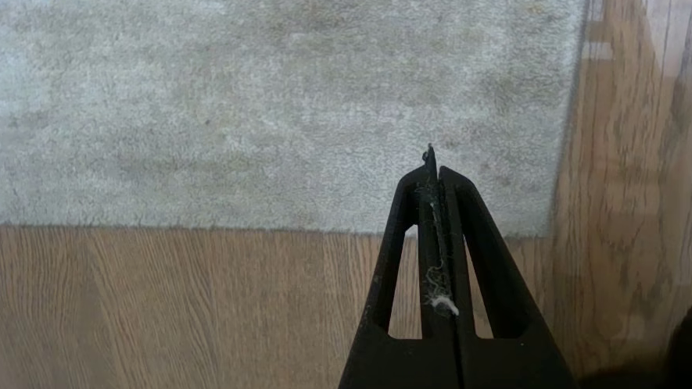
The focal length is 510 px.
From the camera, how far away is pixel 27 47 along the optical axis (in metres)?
0.484

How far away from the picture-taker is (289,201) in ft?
1.654

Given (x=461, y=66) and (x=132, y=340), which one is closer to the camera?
(x=461, y=66)

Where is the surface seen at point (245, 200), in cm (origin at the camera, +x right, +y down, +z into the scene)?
(-9.9, 0.7, 50.9)

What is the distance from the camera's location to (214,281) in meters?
0.555

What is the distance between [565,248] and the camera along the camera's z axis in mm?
503

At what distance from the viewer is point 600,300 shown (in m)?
0.518

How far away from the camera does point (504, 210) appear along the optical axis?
47.8 cm

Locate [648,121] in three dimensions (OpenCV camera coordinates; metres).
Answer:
(0.285, -0.069, 0.451)

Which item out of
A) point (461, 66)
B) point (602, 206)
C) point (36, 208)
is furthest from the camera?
point (36, 208)

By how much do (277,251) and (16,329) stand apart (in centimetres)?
34.4

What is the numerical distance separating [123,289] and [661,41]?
0.598 meters

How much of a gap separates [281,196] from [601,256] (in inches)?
13.22

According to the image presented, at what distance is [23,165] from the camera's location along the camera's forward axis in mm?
528

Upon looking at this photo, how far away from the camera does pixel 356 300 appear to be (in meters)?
0.548

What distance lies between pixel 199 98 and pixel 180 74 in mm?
26

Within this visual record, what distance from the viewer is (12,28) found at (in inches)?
18.89

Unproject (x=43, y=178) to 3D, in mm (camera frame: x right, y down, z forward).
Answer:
(-301, -15, 530)

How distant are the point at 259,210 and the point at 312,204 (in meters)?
0.053

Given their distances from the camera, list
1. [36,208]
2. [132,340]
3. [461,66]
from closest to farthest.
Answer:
[461,66] < [36,208] < [132,340]

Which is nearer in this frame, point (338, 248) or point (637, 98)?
point (637, 98)

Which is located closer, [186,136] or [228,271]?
[186,136]

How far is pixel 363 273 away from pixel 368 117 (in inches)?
6.64
